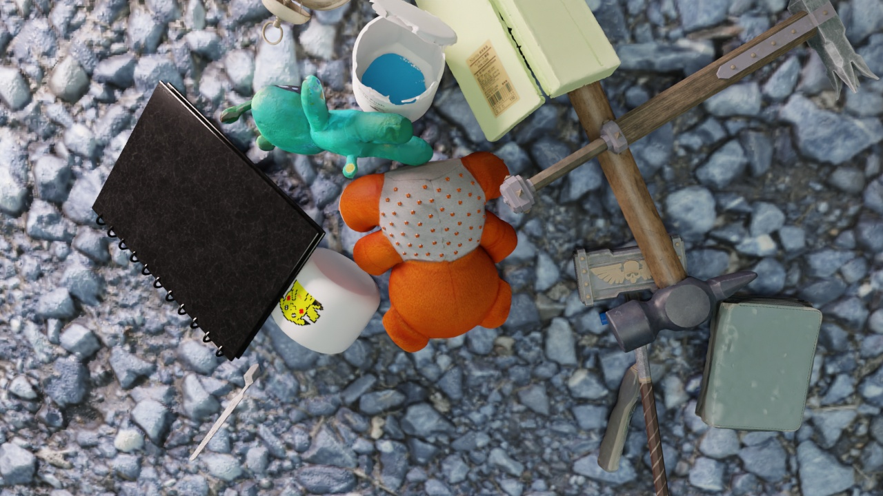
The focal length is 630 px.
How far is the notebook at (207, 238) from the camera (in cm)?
61.1
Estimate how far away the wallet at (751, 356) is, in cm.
61.2
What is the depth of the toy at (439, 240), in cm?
59.5
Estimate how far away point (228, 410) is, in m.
0.612
